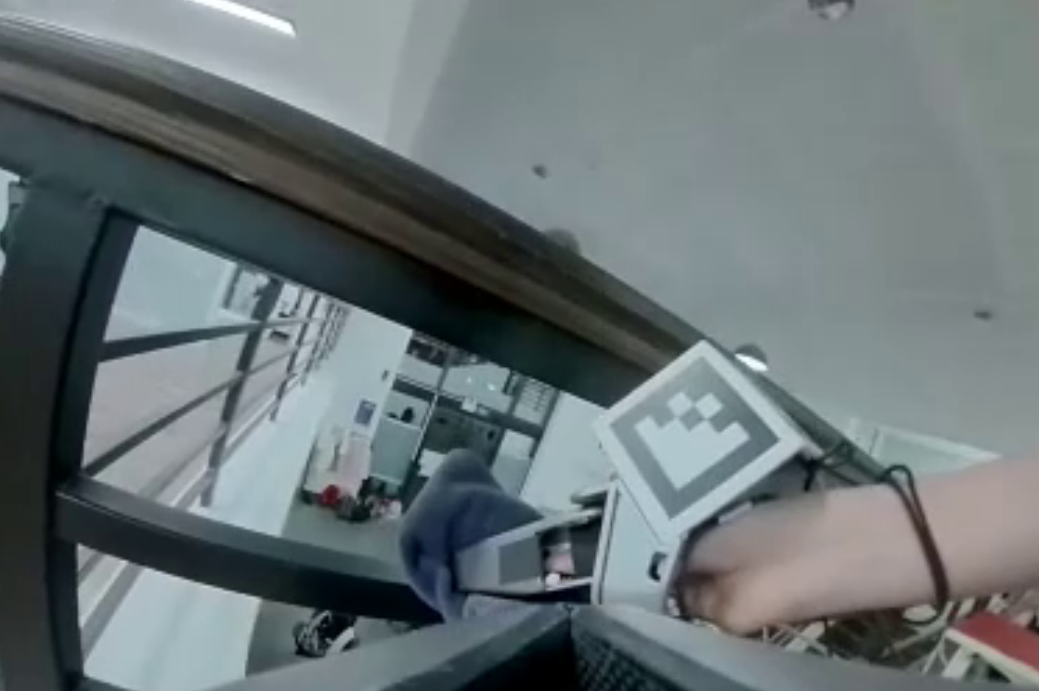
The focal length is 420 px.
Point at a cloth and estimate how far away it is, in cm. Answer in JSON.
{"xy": [461, 508], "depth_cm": 23.9}
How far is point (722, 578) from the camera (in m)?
0.175
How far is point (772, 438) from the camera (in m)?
0.162
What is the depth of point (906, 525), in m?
0.156
